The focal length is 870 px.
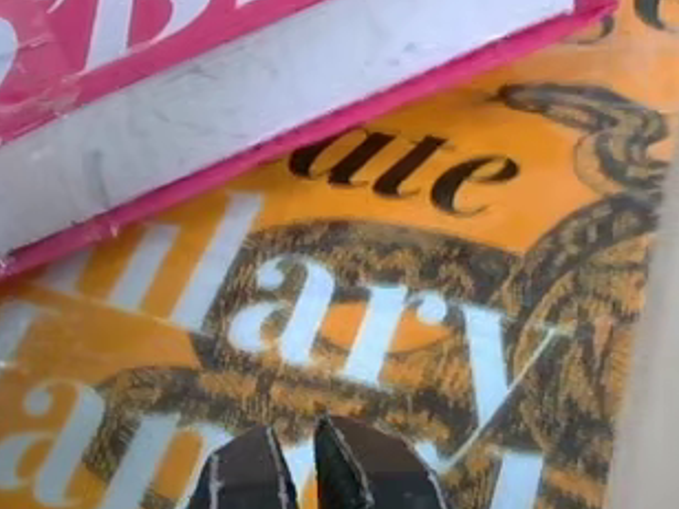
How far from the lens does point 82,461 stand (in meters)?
0.145

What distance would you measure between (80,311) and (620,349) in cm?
9.9

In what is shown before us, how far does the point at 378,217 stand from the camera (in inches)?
6.99

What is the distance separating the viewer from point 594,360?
15.8cm

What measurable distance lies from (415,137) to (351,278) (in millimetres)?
40

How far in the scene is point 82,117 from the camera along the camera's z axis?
0.156 meters

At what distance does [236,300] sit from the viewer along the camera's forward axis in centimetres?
16.5

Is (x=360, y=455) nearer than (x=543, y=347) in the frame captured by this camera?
Yes

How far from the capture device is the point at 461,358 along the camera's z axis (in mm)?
156

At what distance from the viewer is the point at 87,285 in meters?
0.168

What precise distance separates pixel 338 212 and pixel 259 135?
0.072 feet

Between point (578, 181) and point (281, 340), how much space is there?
0.231 ft

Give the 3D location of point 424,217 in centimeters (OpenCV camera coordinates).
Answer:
(1.6, -0.7, 17.8)

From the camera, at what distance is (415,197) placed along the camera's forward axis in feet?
0.593

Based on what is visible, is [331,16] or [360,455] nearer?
[360,455]

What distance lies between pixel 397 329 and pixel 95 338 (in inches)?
2.22

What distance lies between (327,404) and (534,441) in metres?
0.035

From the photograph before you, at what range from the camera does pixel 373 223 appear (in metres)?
0.176

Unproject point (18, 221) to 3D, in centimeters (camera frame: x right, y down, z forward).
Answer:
(-6.1, -0.7, 16.1)

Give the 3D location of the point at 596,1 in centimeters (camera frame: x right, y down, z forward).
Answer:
(5.2, -5.1, 19.5)
